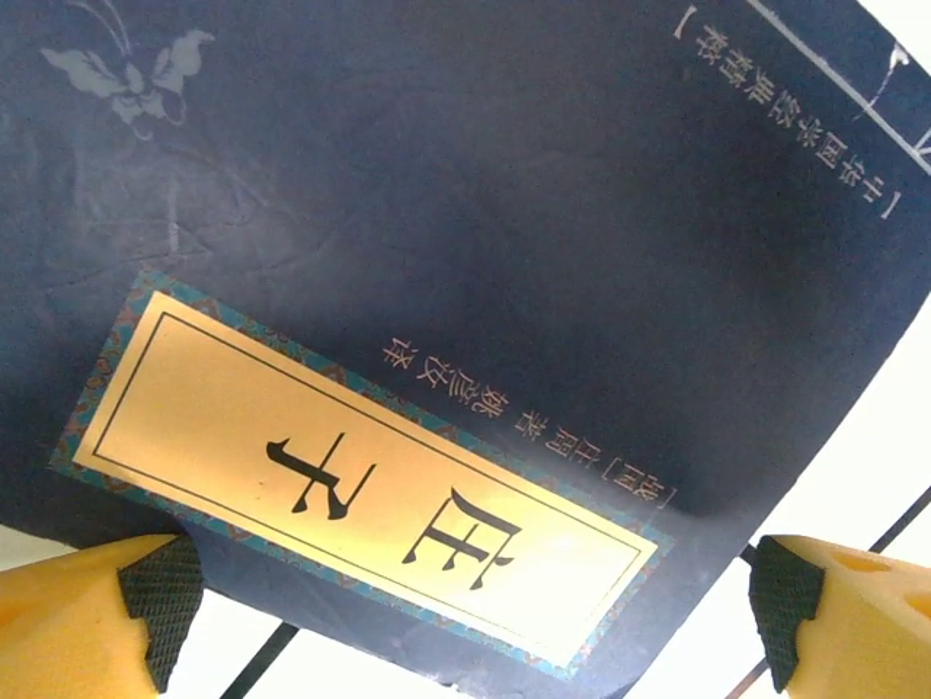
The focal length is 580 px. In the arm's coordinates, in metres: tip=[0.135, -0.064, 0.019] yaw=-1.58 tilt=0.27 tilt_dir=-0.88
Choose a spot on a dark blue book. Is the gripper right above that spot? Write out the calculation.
Dark blue book: pixel (480, 248)
Where the gripper would land: (463, 540)
Gap right in the picture ≈ 0.003 m
Gap up in the picture ≈ 0.049 m
Picture right, in the arm's axes = (cos(yaw), sin(yaw)) = (cos(-1.58), sin(-1.58)) = (-0.009, -1.000)
Picture up, in the arm's axes = (-sin(yaw), cos(yaw)) = (1.000, -0.009)
Move = gap right · picture right + gap up · picture up = 0.003 · (-0.009, -1.000) + 0.049 · (1.000, -0.009) = (0.049, -0.003) m
Goal = tip + move = (0.135, -0.064) + (0.049, -0.003) = (0.184, -0.067) m
Length of the move = √(0.049² + (-0.003)²) = 0.049 m
Lined up (within 0.02 m)? 0.049 ≥ 0.02, so no
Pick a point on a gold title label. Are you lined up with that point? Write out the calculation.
Gold title label: pixel (365, 482)
Where the gripper would land: (463, 540)
Gap right in the picture ≈ -0.016 m
Gap up in the picture ≈ 0.012 m
Picture right, in the arm's axes = (cos(yaw), sin(yaw)) = (cos(-1.58), sin(-1.58)) = (-0.009, -1.000)
Picture up, in the arm's axes = (-sin(yaw), cos(yaw)) = (1.000, -0.009)
Move = gap right · picture right + gap up · picture up = -0.016 · (-0.009, -1.000) + 0.012 · (1.000, -0.009) = (0.012, 0.016) m
Goal = tip + move = (0.135, -0.064) + (0.012, 0.016) = (0.147, -0.048) m
Length of the move = √(0.012² + 0.016²) = 0.02000 m
Lined up (within 0.02 m)? 0.02000 ≥ 0.02, so no
